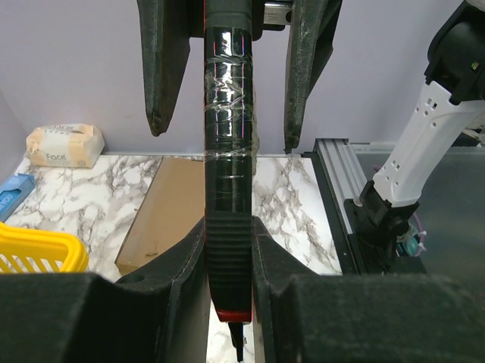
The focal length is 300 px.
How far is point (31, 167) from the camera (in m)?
0.69
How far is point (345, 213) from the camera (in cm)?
64.9
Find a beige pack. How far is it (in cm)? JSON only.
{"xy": [74, 145], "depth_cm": 65.5}
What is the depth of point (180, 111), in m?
0.72
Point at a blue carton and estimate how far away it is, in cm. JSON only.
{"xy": [19, 185], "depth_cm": 61.1}
